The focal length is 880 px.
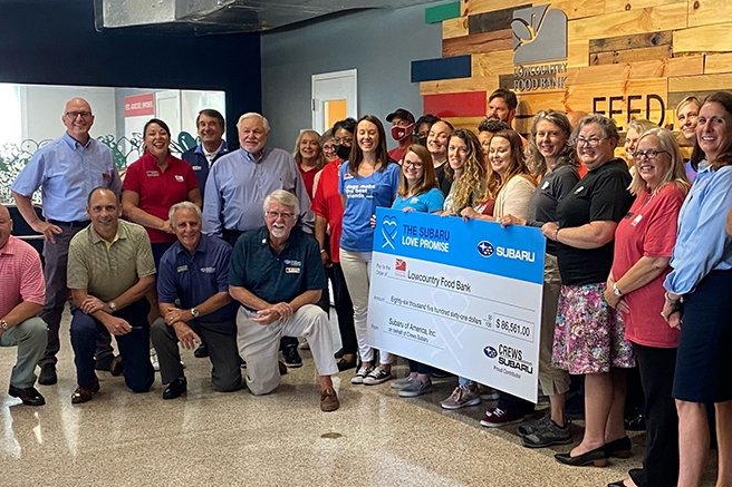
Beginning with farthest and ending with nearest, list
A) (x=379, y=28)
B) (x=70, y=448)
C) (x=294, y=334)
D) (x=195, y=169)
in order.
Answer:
(x=379, y=28), (x=195, y=169), (x=294, y=334), (x=70, y=448)

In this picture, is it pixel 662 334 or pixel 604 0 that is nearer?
pixel 662 334

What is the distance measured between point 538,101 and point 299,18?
9.45 ft

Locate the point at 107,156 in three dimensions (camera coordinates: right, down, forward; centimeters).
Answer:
(-175, -59, 597)

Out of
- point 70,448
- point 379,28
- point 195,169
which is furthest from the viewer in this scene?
point 379,28

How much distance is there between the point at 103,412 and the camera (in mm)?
4924

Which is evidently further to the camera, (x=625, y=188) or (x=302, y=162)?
(x=302, y=162)

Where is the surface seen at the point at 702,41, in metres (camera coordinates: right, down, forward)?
(1.96, -1.18, 5.15)

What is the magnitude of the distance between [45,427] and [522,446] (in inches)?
98.0

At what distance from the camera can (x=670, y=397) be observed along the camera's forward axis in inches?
138

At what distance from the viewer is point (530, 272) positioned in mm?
4213

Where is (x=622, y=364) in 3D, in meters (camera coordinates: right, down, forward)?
(1.12, 0.53, 3.86)

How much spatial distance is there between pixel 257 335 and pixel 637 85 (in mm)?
2837

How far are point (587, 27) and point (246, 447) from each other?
3.56 m

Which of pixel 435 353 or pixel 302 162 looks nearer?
pixel 435 353

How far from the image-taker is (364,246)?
548 centimetres

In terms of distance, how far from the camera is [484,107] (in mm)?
6821

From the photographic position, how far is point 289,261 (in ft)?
16.9

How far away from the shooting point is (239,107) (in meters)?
10.0

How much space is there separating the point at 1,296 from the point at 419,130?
114 inches

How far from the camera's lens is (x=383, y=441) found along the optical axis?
4.37 meters

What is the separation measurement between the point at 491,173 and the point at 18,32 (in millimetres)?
5590

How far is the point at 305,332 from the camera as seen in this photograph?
16.8 ft
